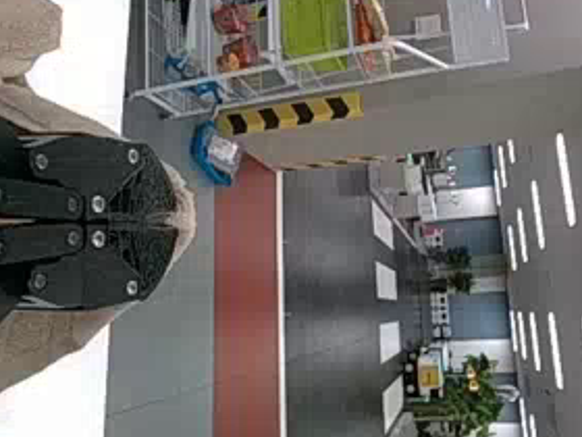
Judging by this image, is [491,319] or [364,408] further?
[491,319]

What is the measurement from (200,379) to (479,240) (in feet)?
42.57

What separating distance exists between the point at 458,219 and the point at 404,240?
4.73m

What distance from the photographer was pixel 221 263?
2436 mm

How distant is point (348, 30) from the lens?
166.0cm

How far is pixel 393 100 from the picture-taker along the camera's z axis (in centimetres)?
219.1

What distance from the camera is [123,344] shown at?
1.71m

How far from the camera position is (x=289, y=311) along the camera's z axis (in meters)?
3.30

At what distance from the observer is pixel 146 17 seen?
1.87 m

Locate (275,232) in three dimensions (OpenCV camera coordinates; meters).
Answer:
(-0.101, 0.095, 3.176)

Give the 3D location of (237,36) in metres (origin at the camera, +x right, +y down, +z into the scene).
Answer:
(-0.208, -0.730, 1.829)

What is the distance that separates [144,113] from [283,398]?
80.68 inches

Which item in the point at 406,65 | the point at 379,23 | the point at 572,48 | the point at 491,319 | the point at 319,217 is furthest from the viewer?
the point at 491,319

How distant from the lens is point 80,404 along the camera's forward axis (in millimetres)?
501

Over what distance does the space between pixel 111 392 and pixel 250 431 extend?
3.812 ft

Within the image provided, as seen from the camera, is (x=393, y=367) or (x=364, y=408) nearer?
(x=364, y=408)

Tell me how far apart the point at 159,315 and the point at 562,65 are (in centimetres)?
204.6

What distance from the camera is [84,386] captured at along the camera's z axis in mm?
509

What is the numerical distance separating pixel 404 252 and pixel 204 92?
8.45 meters

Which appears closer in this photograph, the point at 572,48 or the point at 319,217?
the point at 572,48

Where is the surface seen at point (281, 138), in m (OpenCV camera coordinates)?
(-0.048, -0.466, 2.646)

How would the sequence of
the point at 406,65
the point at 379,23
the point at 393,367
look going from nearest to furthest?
the point at 379,23
the point at 406,65
the point at 393,367

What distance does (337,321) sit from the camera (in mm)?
4453
